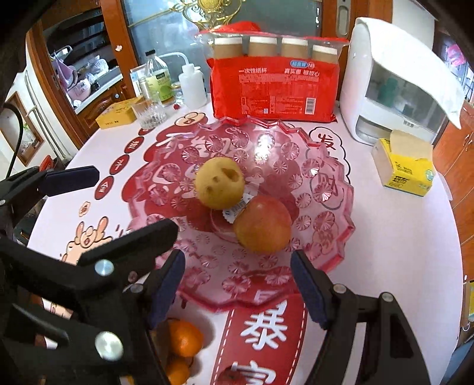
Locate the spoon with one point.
not in the image

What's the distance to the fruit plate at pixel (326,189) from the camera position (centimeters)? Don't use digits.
twenty-one centimetres

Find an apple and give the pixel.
(264,225)

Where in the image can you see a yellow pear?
(221,184)

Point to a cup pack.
(275,89)

